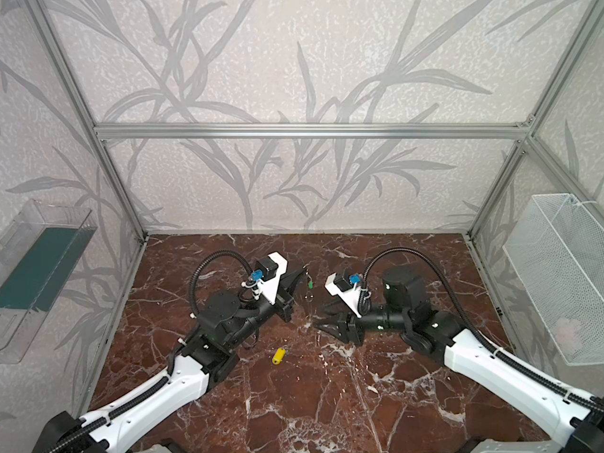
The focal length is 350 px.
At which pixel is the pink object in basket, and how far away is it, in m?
(569, 335), 0.745 m
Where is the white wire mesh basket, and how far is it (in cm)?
(589, 314), 78.2 cm
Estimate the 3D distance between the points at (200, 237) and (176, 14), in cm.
65.0
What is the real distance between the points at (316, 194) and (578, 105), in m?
0.70
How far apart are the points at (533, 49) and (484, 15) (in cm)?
16.3
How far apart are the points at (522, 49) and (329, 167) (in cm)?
54.3
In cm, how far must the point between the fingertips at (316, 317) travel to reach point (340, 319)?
8.7
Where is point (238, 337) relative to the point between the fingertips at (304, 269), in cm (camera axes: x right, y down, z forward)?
-11.9, 12.0, -7.9
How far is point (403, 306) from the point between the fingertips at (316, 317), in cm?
19.3
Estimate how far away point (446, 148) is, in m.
1.04
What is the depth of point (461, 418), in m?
0.84
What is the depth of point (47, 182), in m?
0.82
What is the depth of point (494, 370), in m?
0.50
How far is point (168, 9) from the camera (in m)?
0.76
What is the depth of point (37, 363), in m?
0.78
